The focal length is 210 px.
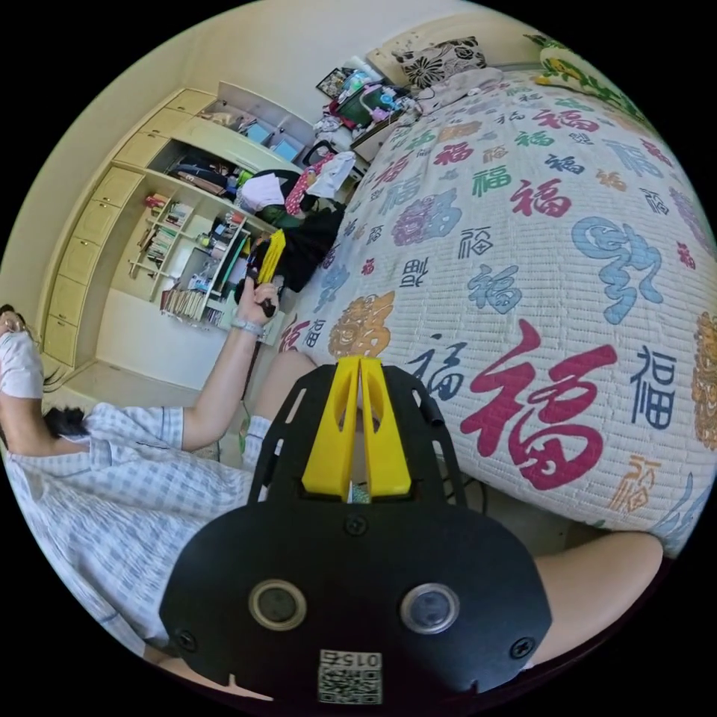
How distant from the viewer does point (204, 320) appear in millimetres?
1705

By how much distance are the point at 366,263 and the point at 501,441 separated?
450mm

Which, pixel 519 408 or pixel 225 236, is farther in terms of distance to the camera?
pixel 225 236

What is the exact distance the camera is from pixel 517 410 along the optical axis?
0.605 ft

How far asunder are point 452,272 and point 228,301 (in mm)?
1970

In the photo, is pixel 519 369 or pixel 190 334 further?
pixel 190 334

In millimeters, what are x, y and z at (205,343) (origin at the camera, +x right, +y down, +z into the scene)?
(-1709, -239, 2035)

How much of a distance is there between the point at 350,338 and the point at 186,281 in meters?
2.252

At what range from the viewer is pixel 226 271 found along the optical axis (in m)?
1.627

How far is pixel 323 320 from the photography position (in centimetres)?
53.0

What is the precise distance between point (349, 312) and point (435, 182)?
1.270 ft

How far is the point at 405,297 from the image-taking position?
348 mm

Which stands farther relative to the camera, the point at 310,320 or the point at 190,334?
the point at 190,334

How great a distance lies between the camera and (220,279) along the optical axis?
1642 mm

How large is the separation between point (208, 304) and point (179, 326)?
0.595 meters

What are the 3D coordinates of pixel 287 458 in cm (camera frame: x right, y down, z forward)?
(-2.3, 3.2, 6.6)

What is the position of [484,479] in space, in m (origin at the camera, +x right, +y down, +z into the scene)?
(0.157, 0.140, 0.206)

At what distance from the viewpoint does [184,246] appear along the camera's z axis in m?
1.574

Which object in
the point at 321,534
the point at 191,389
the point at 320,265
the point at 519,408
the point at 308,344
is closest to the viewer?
the point at 321,534

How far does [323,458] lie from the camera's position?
6.7 cm

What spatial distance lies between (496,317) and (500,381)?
0.262 feet

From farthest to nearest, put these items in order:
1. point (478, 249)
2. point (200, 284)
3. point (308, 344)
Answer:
point (200, 284) → point (308, 344) → point (478, 249)

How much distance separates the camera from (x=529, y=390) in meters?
0.179
